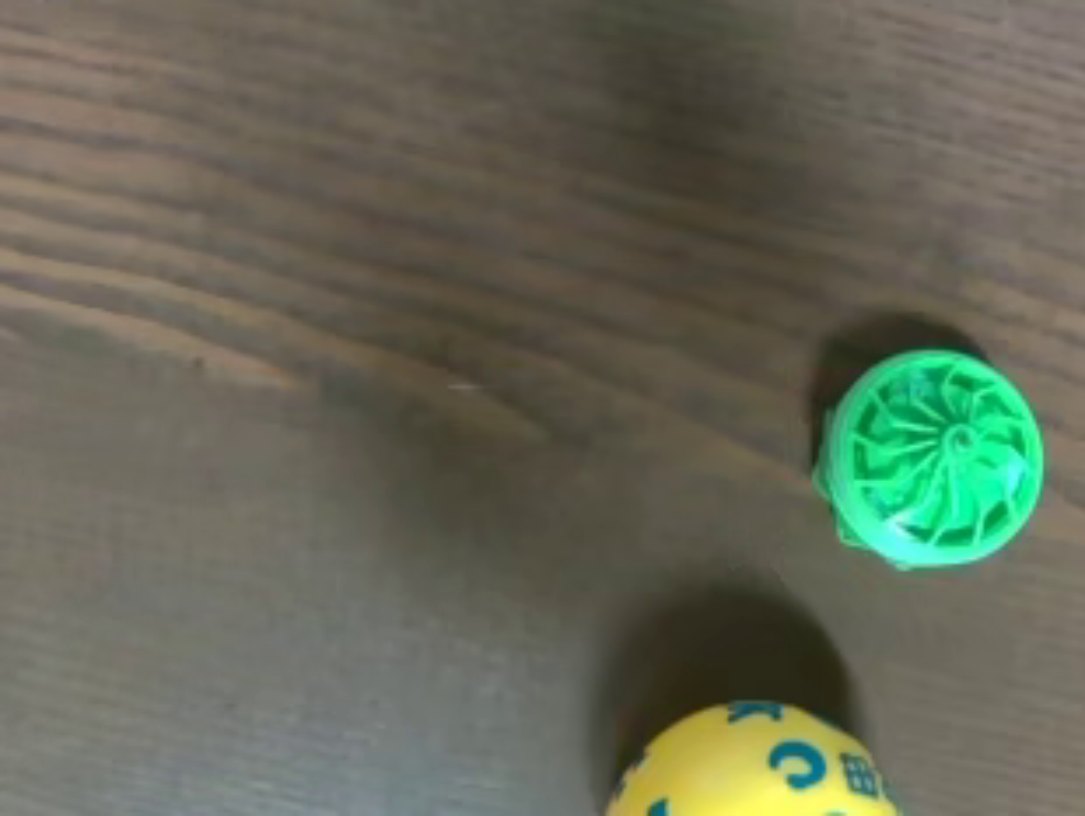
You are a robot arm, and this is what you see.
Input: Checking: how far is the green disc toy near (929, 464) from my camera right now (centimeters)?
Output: 26.4 cm
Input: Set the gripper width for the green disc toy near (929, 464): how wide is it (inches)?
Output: 2.1 in
